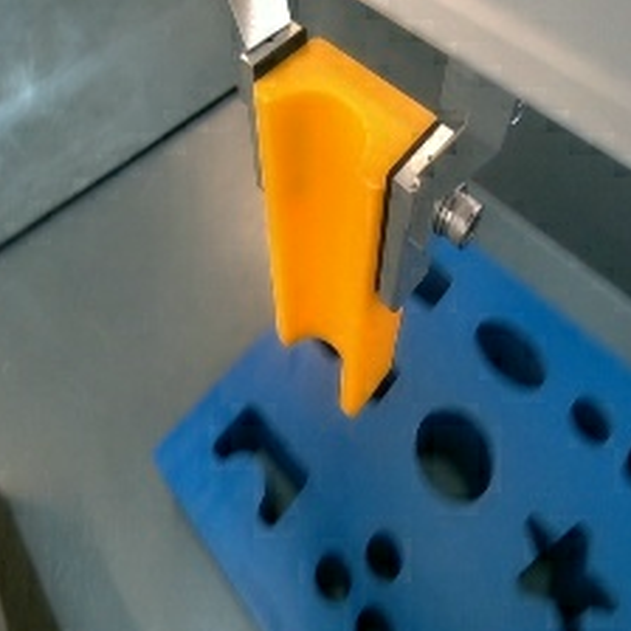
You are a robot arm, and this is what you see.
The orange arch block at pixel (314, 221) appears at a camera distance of 15cm.
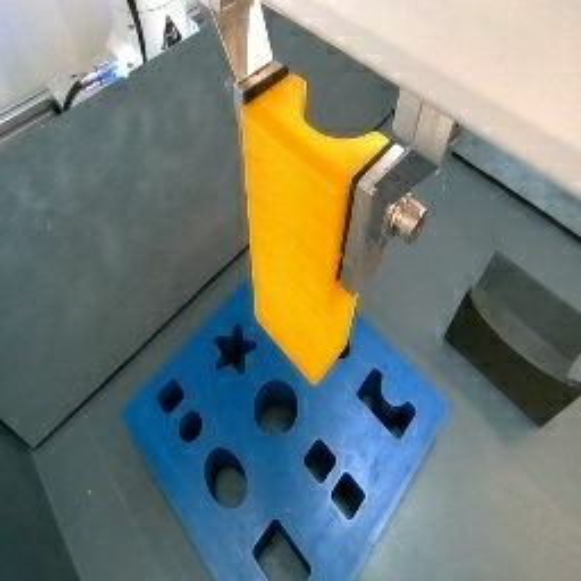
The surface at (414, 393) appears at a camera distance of 34cm.
